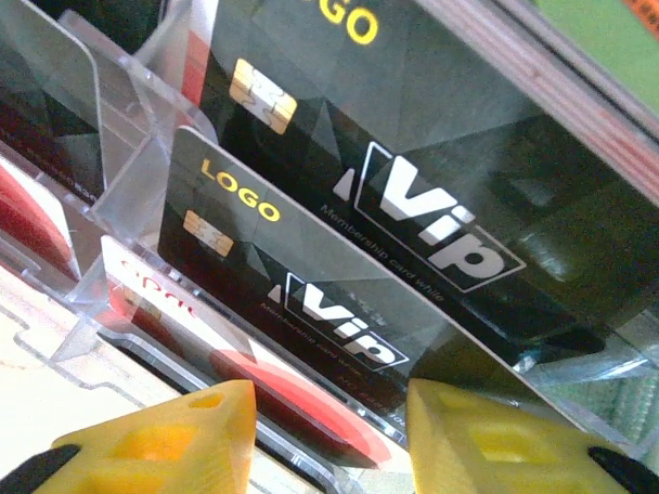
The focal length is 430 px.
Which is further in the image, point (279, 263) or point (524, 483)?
point (279, 263)

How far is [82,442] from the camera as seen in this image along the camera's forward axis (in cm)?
6.5

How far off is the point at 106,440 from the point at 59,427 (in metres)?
0.106

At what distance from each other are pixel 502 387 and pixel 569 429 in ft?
0.046

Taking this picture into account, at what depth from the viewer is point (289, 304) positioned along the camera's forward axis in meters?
0.088

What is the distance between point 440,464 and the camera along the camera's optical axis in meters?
0.070

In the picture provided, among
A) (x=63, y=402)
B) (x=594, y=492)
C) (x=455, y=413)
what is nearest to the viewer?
(x=594, y=492)

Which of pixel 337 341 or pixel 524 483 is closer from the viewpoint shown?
pixel 524 483

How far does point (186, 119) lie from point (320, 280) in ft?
0.117

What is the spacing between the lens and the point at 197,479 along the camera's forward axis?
0.058 meters

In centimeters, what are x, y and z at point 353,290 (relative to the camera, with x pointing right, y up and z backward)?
(0.4, -0.8, -7.8)

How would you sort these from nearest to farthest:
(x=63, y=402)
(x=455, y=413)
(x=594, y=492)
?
1. (x=594, y=492)
2. (x=455, y=413)
3. (x=63, y=402)

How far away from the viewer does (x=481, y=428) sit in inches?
2.82

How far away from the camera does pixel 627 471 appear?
59 millimetres

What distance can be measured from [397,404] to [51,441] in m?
0.127

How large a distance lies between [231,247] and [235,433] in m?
0.035

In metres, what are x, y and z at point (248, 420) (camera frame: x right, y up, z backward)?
(-0.017, -0.037, -0.089)

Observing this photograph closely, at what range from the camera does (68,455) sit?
0.062 m

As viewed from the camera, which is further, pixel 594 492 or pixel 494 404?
pixel 494 404

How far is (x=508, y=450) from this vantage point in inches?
2.88

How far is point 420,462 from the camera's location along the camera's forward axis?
8.4 centimetres

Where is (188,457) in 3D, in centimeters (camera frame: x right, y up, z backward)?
(-2.1, -3.1, -6.1)
